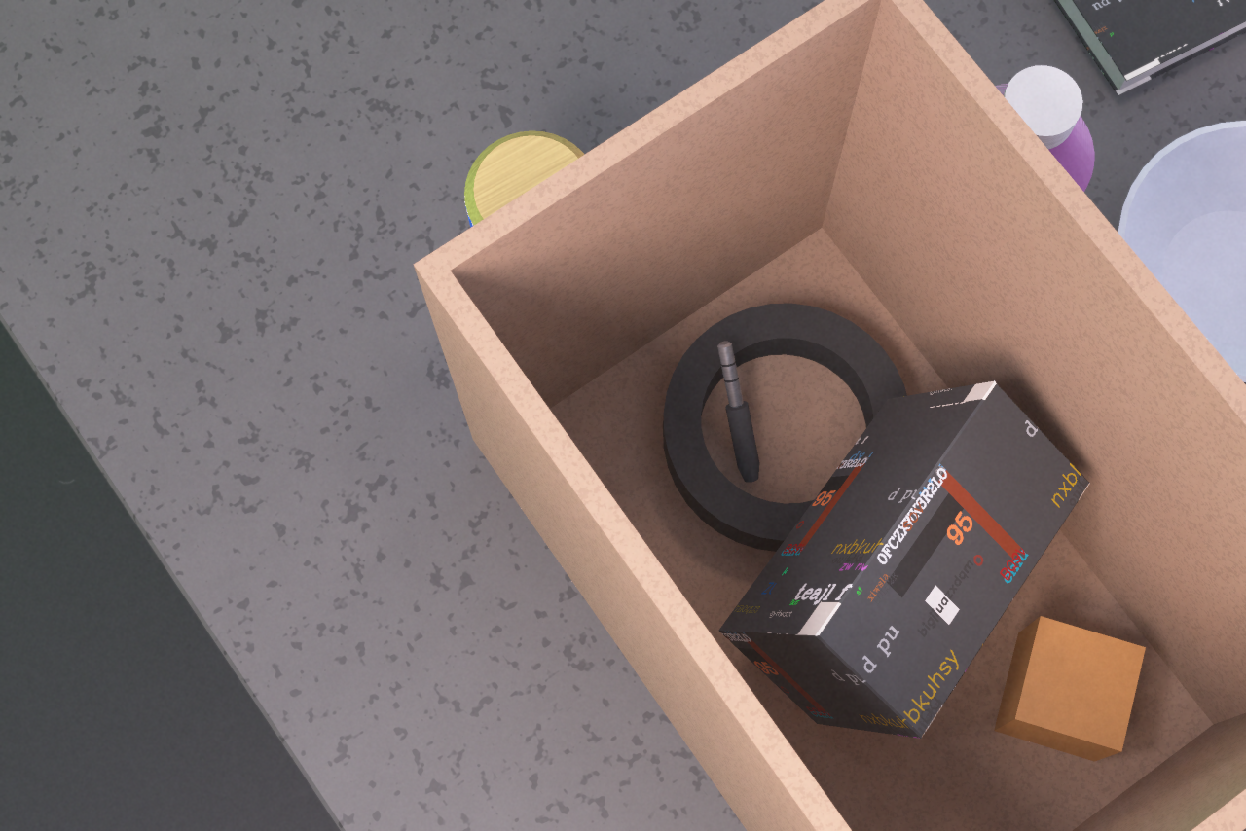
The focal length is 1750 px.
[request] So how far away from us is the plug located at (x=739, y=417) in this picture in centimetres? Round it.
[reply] 77
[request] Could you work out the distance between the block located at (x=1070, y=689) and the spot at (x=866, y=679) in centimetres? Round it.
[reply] 12
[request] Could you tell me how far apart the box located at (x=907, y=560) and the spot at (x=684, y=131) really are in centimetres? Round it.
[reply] 18
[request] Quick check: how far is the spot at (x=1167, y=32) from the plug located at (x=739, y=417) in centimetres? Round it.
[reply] 29
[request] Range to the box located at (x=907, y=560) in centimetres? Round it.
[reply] 65
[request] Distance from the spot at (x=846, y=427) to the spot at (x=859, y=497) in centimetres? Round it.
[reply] 11
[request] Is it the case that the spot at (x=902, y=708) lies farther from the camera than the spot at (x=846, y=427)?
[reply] no
